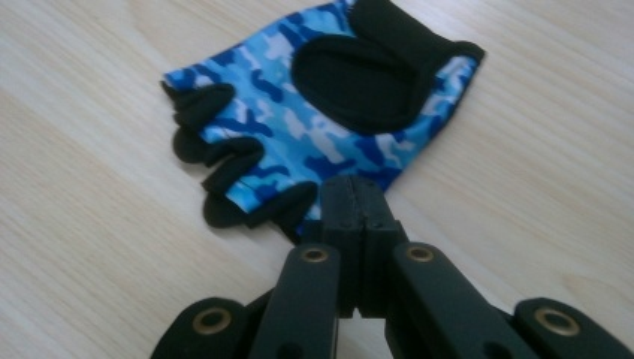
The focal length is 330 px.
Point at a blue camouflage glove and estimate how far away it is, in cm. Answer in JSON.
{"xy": [325, 100], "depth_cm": 12.4}
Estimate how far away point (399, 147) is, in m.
0.119
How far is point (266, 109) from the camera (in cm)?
12.4
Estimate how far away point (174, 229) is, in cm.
11.2
